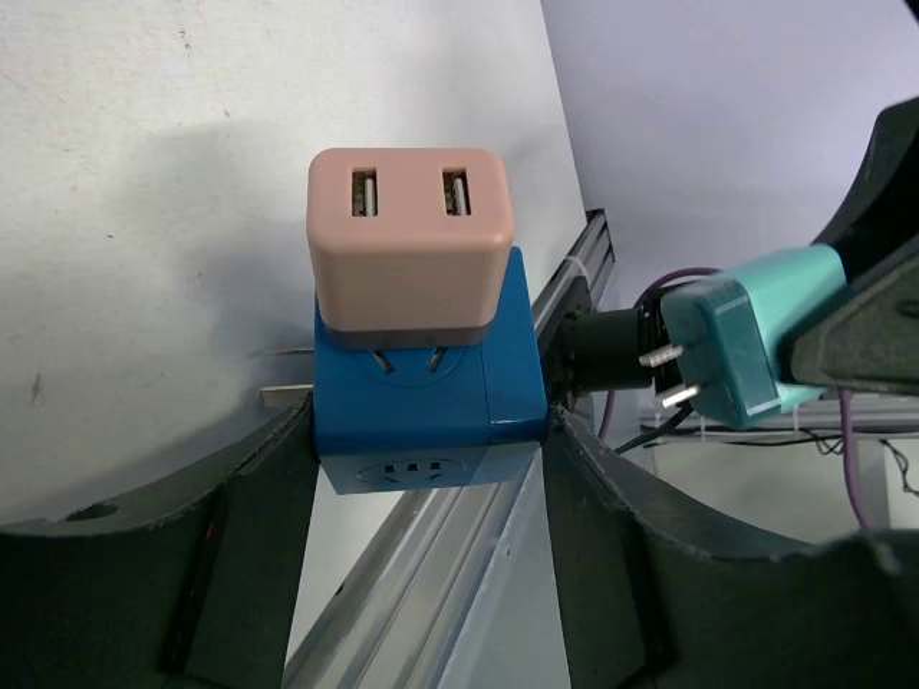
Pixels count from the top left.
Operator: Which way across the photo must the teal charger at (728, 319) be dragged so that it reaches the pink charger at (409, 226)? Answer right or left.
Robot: left
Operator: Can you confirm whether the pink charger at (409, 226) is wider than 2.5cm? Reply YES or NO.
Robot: YES
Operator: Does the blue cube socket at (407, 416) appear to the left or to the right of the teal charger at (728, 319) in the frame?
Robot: left
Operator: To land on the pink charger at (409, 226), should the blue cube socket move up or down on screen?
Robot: up
